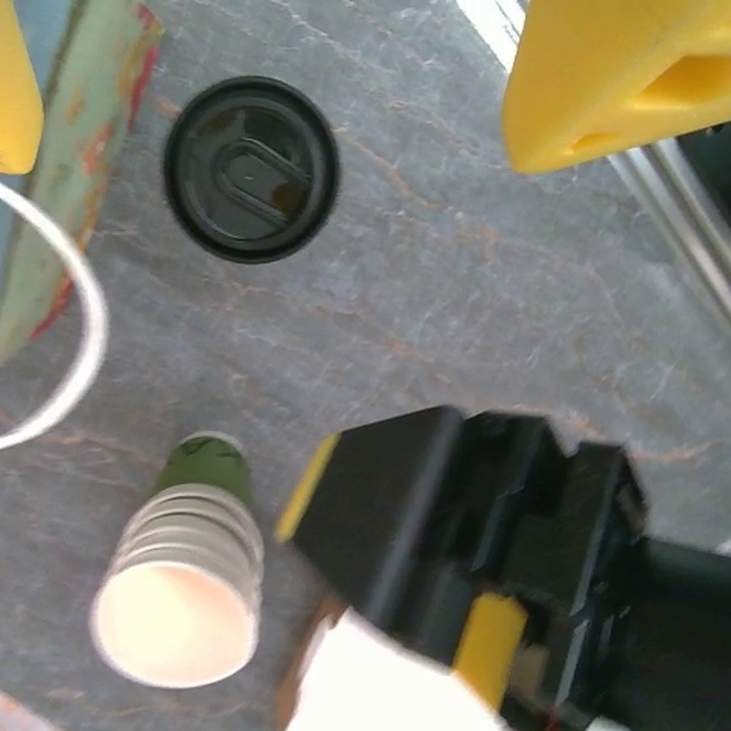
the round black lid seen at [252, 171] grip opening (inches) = 3.3
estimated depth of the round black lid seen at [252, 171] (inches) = 11.2
